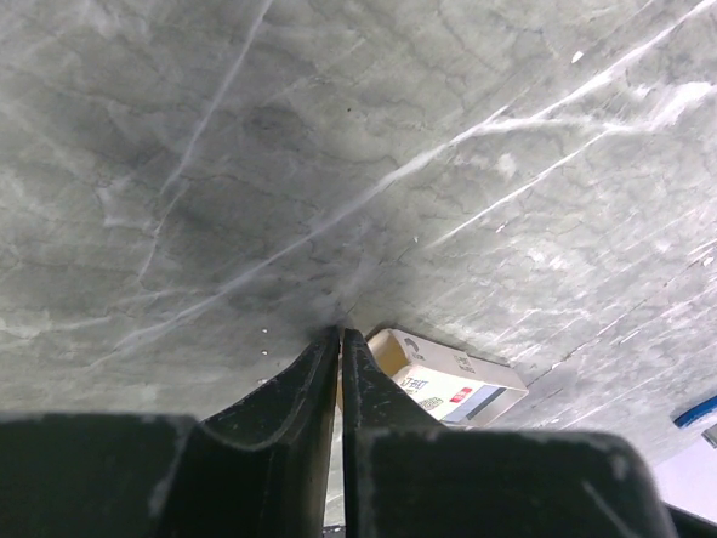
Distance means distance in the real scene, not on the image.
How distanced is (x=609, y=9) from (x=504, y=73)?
0.026m

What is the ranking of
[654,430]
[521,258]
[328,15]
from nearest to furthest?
1. [328,15]
2. [521,258]
3. [654,430]

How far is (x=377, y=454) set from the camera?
1.41 inches

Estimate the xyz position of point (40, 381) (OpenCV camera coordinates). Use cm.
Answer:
(-8.0, 2.9, 11.8)

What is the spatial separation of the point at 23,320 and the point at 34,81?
0.055 meters

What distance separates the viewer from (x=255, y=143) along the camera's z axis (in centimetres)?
9.5

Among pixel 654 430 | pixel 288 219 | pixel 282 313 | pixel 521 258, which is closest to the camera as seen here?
pixel 288 219

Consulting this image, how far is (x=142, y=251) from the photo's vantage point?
0.337 feet

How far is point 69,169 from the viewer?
0.085 m

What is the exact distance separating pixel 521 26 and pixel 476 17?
1.2 centimetres

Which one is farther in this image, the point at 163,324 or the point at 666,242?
the point at 666,242

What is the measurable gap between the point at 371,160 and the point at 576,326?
0.500 ft

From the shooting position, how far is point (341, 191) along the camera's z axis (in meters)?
0.111

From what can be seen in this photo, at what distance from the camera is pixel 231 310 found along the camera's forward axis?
125 millimetres

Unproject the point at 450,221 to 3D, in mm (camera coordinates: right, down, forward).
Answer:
(26, -13, 133)

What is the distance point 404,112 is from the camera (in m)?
0.102

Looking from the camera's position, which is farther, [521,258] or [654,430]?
[654,430]

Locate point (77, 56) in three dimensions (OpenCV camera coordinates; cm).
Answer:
(-4.4, -3.3, 7.3)

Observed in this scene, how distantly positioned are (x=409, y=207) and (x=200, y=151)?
54mm

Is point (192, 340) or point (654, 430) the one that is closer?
point (192, 340)

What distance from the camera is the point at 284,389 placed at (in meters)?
0.092

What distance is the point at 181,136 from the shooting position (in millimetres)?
88

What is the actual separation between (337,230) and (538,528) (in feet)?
0.312
